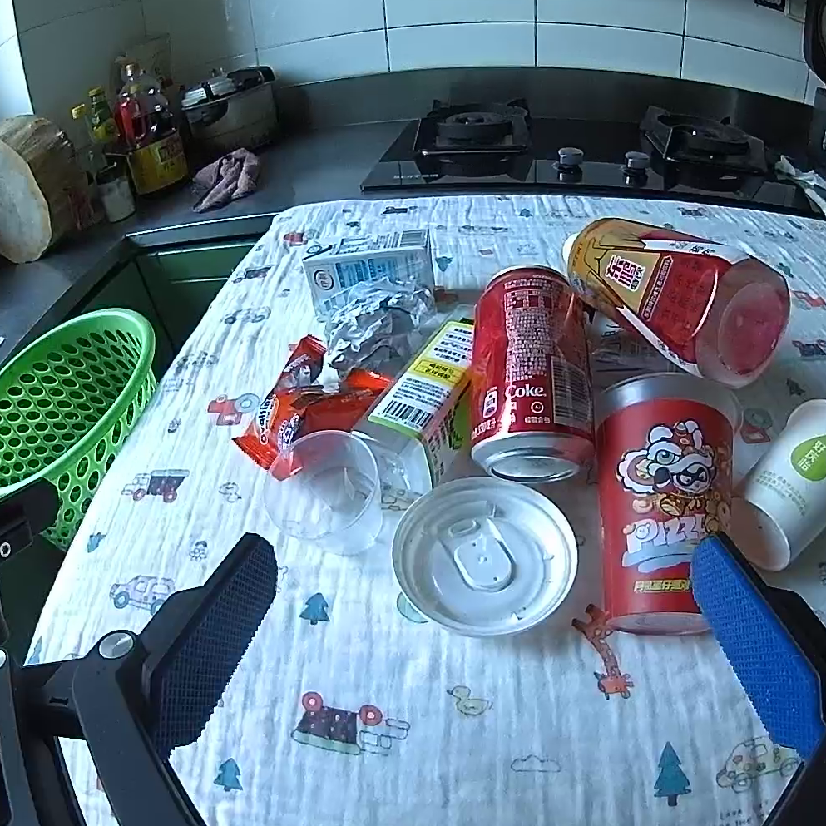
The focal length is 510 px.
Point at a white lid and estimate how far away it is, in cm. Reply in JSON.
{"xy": [482, 550], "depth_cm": 26.4}
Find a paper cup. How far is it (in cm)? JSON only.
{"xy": [811, 472], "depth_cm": 22.2}
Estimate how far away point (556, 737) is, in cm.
19.6
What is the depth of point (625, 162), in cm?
72.7
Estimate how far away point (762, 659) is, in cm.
7.3
